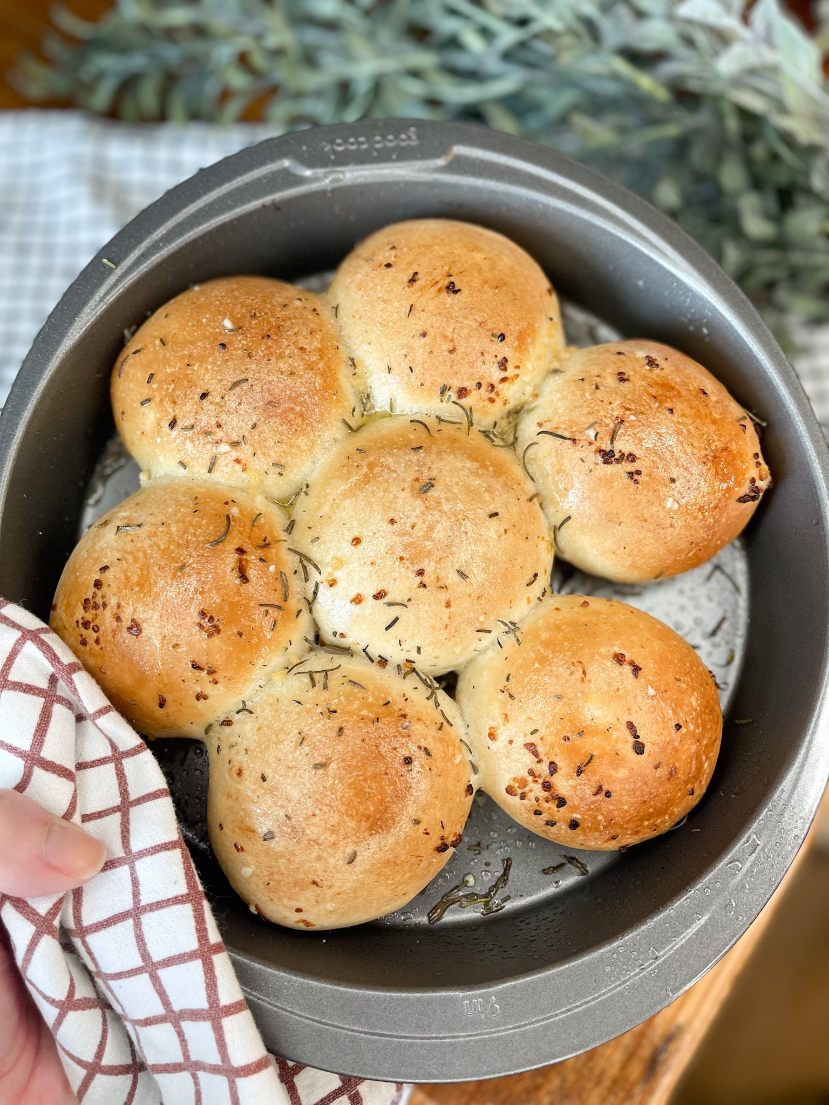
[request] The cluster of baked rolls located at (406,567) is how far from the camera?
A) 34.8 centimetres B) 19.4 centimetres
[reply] A
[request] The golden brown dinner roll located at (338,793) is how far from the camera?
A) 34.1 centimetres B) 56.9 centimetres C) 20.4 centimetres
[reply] A
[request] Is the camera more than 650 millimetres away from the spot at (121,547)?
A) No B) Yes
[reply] A
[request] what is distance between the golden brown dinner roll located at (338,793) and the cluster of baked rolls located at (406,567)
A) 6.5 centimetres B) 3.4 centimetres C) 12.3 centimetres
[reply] A
